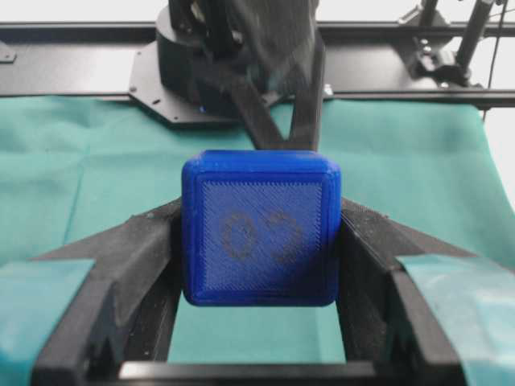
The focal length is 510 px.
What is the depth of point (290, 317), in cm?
44.7
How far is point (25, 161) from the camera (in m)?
0.557
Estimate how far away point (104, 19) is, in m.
0.727
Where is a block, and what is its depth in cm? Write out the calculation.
Position in the image: (260, 230)
Opposite edges: (182, 228), (339, 228)
Size in pixels = 339 - 182 = 157 px
Real size ~ 4.1 cm
Depth = focal length * real size / size in pixels = 510 * 4.1 / 157 = 13.3 cm
